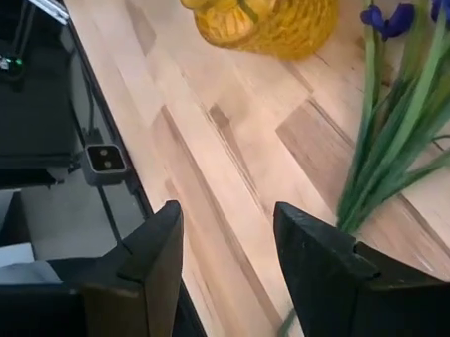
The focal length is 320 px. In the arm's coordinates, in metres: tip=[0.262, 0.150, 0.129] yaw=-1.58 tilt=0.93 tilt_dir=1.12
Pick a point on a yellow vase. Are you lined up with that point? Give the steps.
Yellow vase: pixel (268, 16)
Spot straight below the gripper: (381, 188)
Gap right in the picture: about -0.039 m
Gap up in the picture: about 0.098 m
Picture right, in the arm's axes = (cos(yaw), sin(yaw)) = (cos(-1.58), sin(-1.58)) = (-0.009, -1.000)
Picture up, in the arm's axes = (-sin(yaw), cos(yaw)) = (1.000, -0.009)
Move = gap right * picture right + gap up * picture up = -0.039 * (-0.009, -1.000) + 0.098 * (1.000, -0.009) = (0.098, 0.038) m
Target = tip + move = (0.262, 0.150) + (0.098, 0.038) = (0.360, 0.188) m
Length of the move = sqrt(0.098^2 + 0.038^2) = 0.105 m
Lined up (within 0.02 m)? 0.105 >= 0.02, so no
